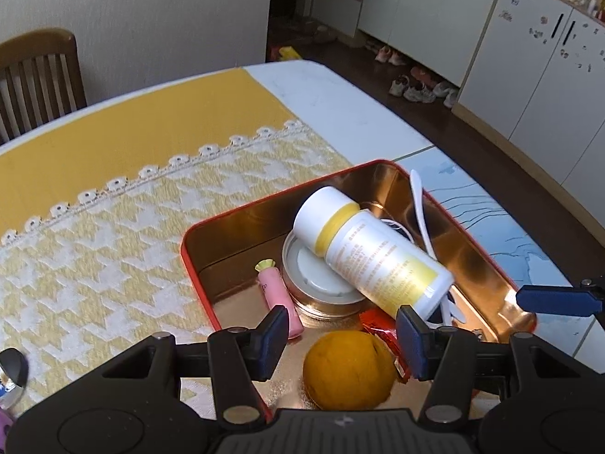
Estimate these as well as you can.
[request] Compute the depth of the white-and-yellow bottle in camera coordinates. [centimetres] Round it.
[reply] about 21 centimetres
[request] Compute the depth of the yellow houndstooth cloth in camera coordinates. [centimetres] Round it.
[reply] about 25 centimetres
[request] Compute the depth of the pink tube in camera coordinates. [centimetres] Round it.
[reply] about 23 centimetres
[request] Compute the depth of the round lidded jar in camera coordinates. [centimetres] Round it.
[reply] about 24 centimetres
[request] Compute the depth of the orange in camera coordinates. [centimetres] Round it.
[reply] about 17 centimetres
